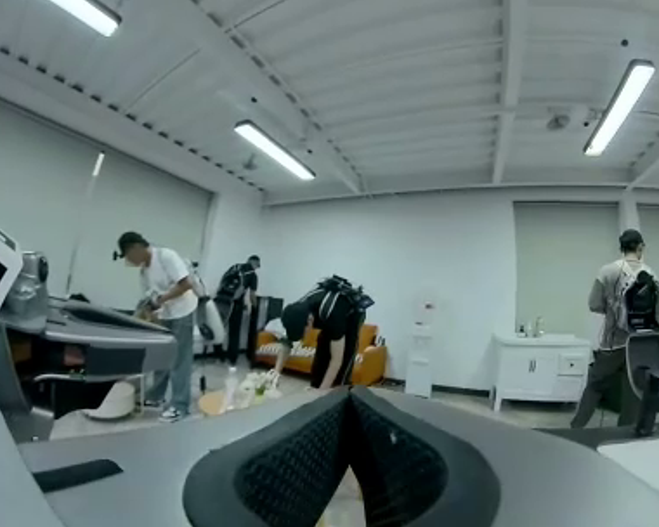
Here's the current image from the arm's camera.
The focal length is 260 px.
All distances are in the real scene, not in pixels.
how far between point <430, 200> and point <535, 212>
I'd say 1.36 m.
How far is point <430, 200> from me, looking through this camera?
It's about 3.30 m away.
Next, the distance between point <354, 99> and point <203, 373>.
The distance is about 3.40 m.
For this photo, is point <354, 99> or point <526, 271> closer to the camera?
Point <354, 99> is the nearer one.
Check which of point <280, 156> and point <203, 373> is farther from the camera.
Farther: point <203, 373>
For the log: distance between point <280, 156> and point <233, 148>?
It comes to 1.03 m.
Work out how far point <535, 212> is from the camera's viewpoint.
Roughly 2.70 m from the viewpoint.
